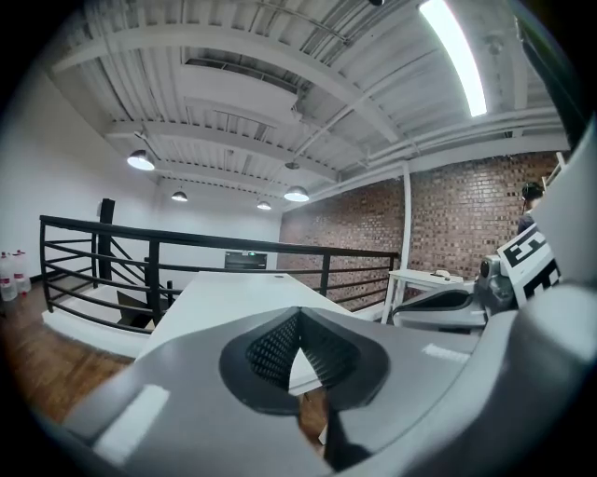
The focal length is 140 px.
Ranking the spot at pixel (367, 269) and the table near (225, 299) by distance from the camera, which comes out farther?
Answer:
the spot at pixel (367, 269)
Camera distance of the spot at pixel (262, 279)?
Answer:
around 2.7 feet
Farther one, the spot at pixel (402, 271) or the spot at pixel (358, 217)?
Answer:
the spot at pixel (358, 217)
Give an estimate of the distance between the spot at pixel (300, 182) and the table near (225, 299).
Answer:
around 14.8 feet
